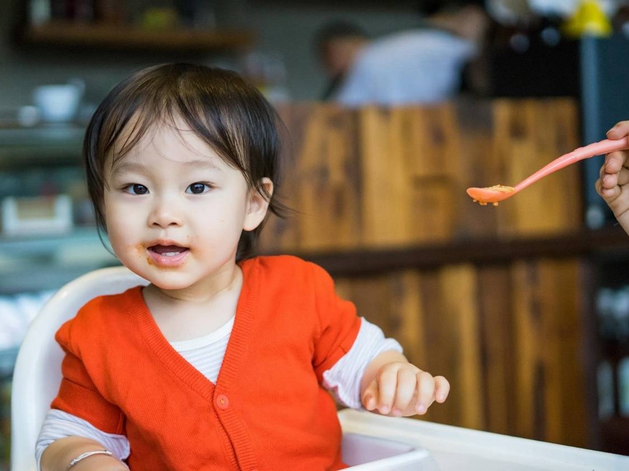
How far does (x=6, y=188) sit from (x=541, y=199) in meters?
1.49

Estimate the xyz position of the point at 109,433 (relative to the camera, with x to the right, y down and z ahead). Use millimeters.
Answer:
(-230, 222, 951)

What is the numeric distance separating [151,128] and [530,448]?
51 centimetres

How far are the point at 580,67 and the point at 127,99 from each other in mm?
1761

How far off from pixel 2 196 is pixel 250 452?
160 cm

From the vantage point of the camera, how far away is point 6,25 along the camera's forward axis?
3277 mm

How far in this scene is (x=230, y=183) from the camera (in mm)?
927

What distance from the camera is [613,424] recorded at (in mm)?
2679

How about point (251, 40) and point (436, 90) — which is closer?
point (436, 90)

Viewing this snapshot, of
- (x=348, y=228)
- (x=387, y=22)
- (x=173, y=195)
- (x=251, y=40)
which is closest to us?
(x=173, y=195)

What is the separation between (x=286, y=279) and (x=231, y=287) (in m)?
0.07

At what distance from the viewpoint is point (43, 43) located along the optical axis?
11.0 ft

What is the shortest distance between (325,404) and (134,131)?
1.28 ft

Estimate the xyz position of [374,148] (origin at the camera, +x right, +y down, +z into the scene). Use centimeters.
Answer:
(16, -24, 227)

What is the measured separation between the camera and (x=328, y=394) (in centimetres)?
104

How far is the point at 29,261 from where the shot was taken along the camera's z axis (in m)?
2.28

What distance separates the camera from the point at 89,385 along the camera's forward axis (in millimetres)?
943

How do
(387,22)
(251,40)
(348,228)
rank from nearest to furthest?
(348,228)
(251,40)
(387,22)

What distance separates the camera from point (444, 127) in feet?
7.72

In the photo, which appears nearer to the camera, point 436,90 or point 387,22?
point 436,90

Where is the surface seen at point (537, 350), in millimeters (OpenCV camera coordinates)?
(649, 335, 2440)

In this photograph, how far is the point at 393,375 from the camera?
0.89m
